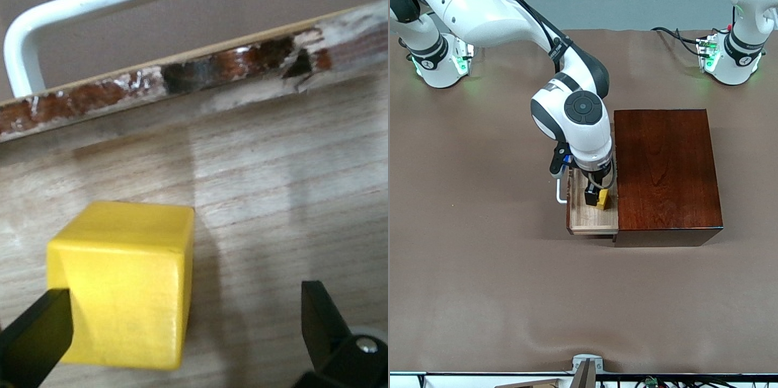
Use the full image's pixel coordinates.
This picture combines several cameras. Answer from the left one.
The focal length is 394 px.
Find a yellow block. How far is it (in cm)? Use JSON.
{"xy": [124, 281], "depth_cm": 14.0}
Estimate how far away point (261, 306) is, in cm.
19.0
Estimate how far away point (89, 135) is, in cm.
13.6
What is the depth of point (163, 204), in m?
0.181
